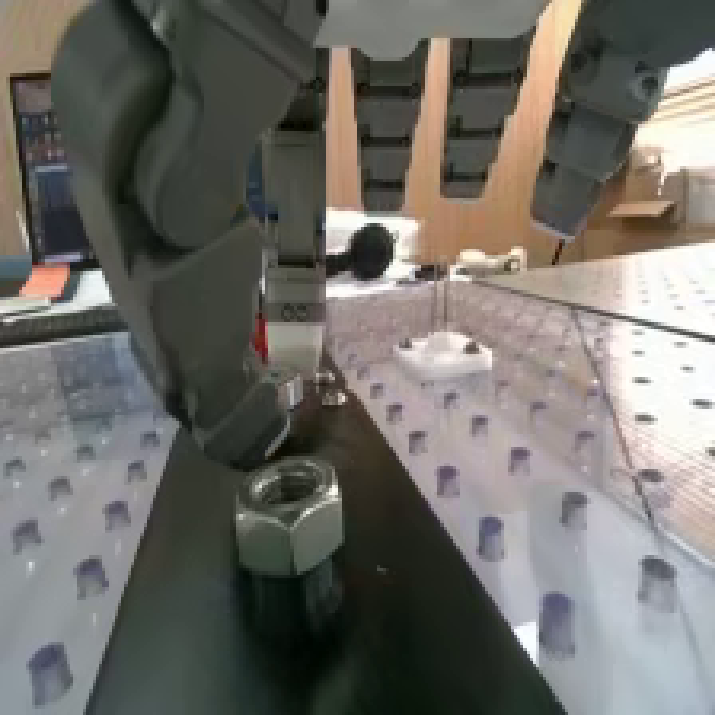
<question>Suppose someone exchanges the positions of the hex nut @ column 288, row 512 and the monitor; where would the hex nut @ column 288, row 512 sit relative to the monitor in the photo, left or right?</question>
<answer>left</answer>
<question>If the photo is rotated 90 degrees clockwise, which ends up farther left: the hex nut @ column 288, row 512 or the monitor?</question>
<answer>the hex nut</answer>
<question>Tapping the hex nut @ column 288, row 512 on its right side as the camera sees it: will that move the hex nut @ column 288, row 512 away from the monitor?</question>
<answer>no</answer>
